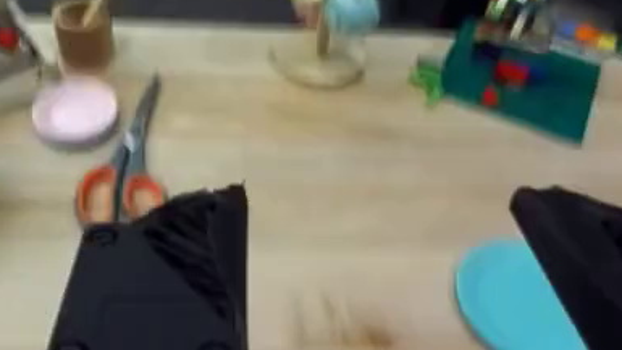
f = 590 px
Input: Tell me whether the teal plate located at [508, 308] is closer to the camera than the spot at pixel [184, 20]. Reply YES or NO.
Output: YES
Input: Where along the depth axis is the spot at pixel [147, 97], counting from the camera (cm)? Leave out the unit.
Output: 57.7
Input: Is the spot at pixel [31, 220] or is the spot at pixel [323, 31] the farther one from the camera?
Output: spot at pixel [323, 31]
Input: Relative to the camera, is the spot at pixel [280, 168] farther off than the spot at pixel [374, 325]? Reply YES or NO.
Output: YES
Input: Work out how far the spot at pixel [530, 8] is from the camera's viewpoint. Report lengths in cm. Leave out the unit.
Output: 61.3
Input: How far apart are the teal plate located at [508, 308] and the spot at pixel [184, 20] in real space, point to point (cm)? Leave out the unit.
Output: 193.9
